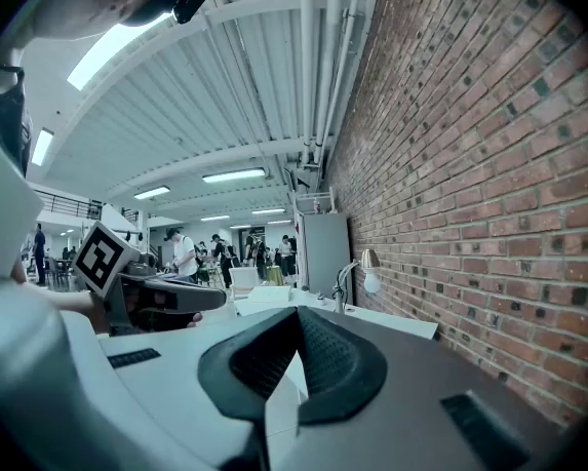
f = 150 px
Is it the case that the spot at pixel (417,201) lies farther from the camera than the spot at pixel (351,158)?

no

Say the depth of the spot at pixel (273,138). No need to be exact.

Depth: 2.3m.

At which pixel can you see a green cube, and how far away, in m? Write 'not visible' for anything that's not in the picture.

not visible

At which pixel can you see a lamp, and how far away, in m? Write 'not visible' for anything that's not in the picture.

(370,260), 0.4m

